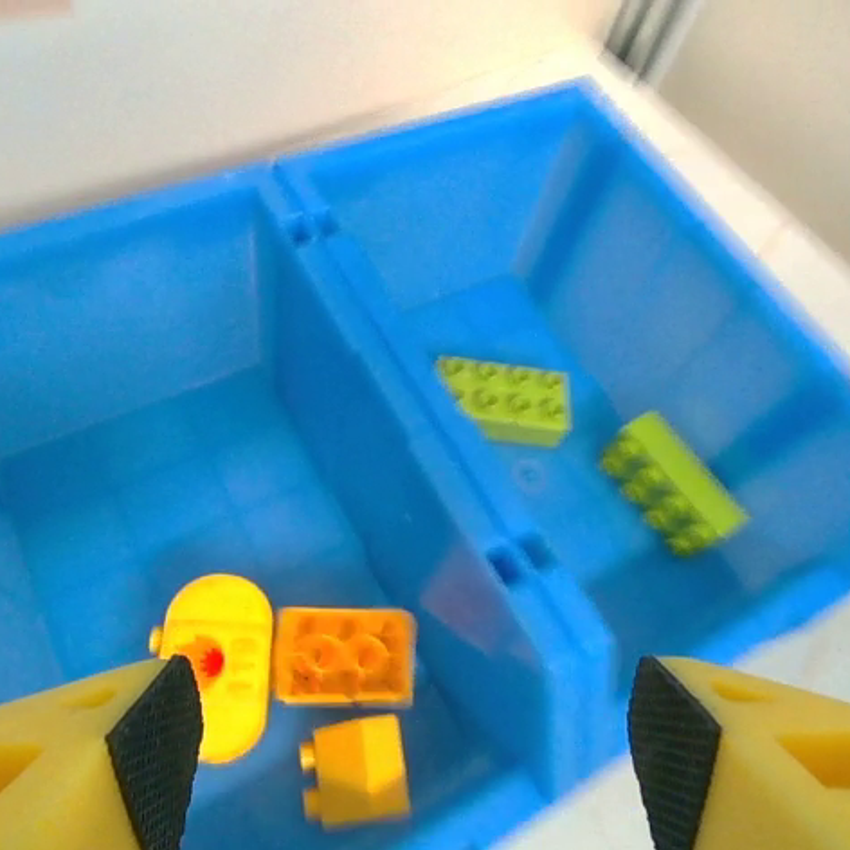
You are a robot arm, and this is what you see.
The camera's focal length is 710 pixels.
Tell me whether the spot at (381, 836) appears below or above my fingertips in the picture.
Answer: below
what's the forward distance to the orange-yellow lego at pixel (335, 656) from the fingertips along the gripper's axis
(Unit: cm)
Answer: 12.7 cm
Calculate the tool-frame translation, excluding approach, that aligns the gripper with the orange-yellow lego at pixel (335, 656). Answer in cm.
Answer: left by 2.7 cm, down by 11.3 cm
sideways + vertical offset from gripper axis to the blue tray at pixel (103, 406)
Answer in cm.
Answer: left by 13.4 cm, down by 5.2 cm
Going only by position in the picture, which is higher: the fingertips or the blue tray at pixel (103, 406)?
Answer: the blue tray at pixel (103, 406)
